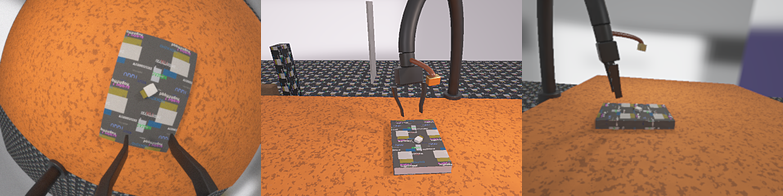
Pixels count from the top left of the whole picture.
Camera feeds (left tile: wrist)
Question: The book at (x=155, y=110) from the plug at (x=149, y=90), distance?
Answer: 4.3 centimetres

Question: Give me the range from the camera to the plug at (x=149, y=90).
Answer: 18.2 centimetres

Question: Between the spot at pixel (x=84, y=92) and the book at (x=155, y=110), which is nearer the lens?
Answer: the book at (x=155, y=110)

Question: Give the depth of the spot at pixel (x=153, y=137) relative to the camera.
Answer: 20.4 centimetres

